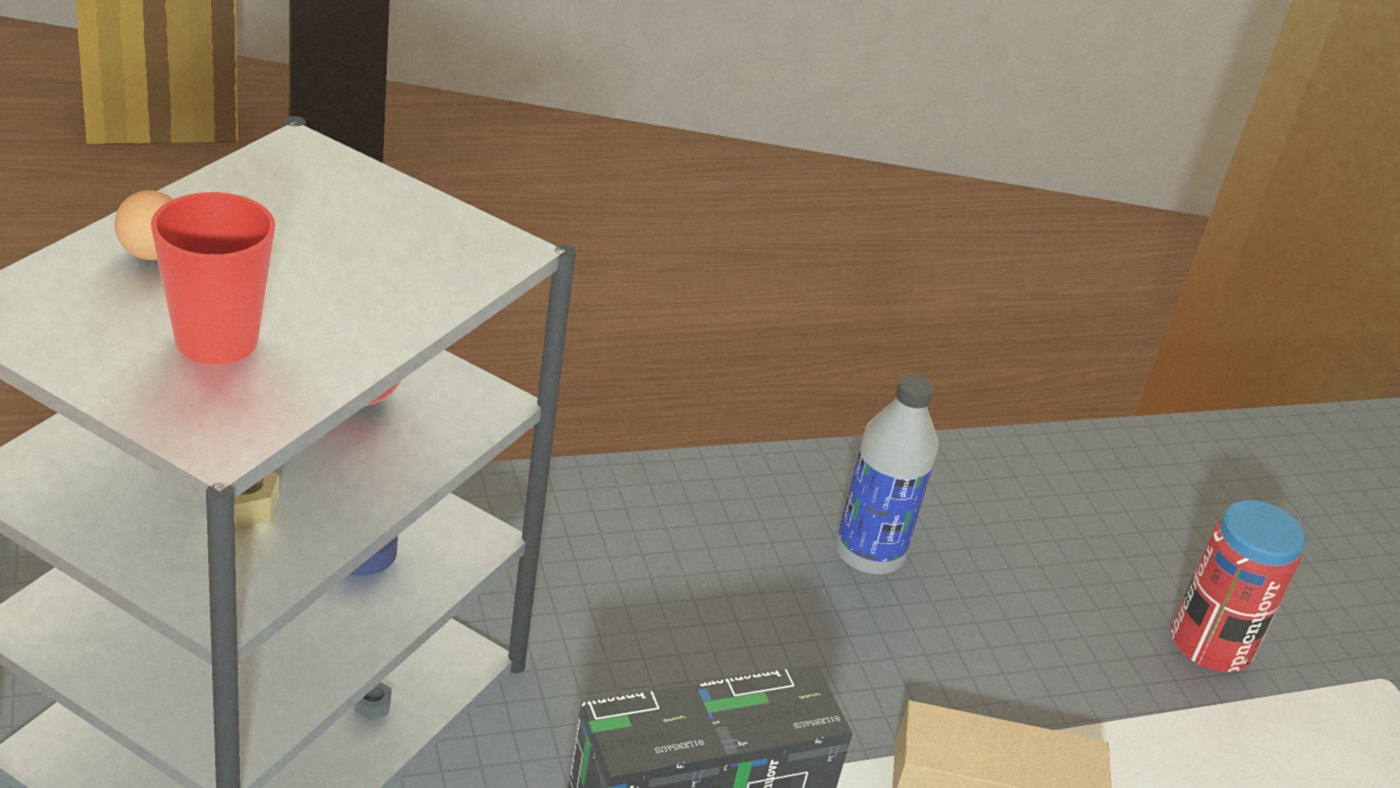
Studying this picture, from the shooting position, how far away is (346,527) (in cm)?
111.0

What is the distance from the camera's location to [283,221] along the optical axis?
1.140 metres

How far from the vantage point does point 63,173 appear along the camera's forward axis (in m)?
3.319

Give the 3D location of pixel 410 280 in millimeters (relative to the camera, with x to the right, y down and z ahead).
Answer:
(-184, -72, 1109)

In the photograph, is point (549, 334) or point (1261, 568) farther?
point (1261, 568)

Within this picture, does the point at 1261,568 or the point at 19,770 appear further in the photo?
the point at 1261,568

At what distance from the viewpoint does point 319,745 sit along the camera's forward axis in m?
1.298

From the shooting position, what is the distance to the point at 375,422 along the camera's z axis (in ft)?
3.923

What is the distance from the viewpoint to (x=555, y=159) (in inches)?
142.78

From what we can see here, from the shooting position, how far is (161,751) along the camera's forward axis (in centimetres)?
111.2

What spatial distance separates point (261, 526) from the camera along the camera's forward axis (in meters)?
1.100

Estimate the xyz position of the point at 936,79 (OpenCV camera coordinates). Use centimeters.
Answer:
(50.1, -66.6, 369.2)

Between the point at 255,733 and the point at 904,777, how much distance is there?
0.488 m

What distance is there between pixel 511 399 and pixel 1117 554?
0.667 m

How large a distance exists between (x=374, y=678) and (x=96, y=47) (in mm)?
2444

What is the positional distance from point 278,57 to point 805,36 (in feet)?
3.741

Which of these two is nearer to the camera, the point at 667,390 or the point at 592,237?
the point at 667,390
